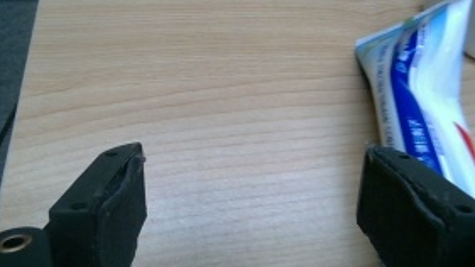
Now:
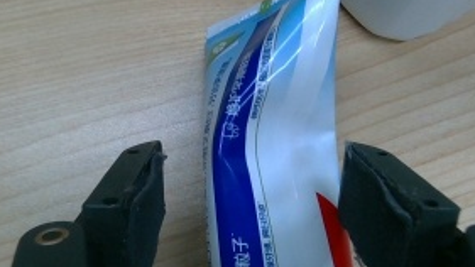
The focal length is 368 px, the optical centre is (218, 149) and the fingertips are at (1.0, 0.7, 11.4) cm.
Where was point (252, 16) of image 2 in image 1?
[397, 28]
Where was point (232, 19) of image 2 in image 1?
[378, 32]
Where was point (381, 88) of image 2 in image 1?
out of view
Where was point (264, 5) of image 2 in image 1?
[407, 21]
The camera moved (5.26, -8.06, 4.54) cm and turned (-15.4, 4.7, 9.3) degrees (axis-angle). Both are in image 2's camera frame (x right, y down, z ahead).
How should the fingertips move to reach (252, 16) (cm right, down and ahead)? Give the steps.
Same point in image 1: (397, 28)
Lens distortion: small
With the camera's turn undone = (397, 28) rotated by (15.4, -4.7, -9.3) degrees = (352, -118)
Parallax in y = -118 - 16 = -134 px
Pixels from centre = -118 - 149 = -267 px
Depth = (focal length × move down - pixels from centre × move ahead) / parallax = (368 × (-8.06) - (-267) × 4.54) / (-134) = (-2966.08 - (-1212.18)) / (-134) = -1753.9 / (-134) = 13.1 cm
Right of the camera = (x - centre x) × depth / focal length = (252 - 218) × 13.1 / 368 = 1.2 cm
Down from the camera = (y - centre y) × depth / focal length = (16 - 149) × 13.1 / 368 = -4.7 cm
Offset = (right, down, depth) - fingertips = (1.2, -4.7, 13.1) - (1.0, 0.7, 11.4) = (0.2, -5.4, 1.7) cm
Would closing now pinch that exact spot? no
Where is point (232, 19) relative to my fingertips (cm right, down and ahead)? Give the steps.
Same point in image 1: (378, 32)
Lens distortion: small
With the camera's turn undone = (378, 32) rotated by (15.4, -4.7, -9.3) degrees = (332, -110)
Parallax in y = -110 - 19 = -129 px
Pixels from centre = -110 - 149 = -259 px
Depth = (focal length × move down - pixels from centre × move ahead) / parallax = (368 × (-8.06) - (-259) × 4.54) / (-129) = (-2966.08 - (-1175.86)) / (-129) = -1790.22 / (-129) = 13.9 cm
Right of the camera = (x - centre x) × depth / focal length = (232 - 218) × 13.9 / 368 = 0.5 cm
Down from the camera = (y - centre y) × depth / focal length = (19 - 149) × 13.9 / 368 = -4.9 cm
Offset = (right, down, depth) - fingertips = (0.5, -4.9, 13.9) - (1.0, 0.7, 11.4) = (-0.5, -5.6, 2.5) cm
Would closing now pinch that exact spot? no
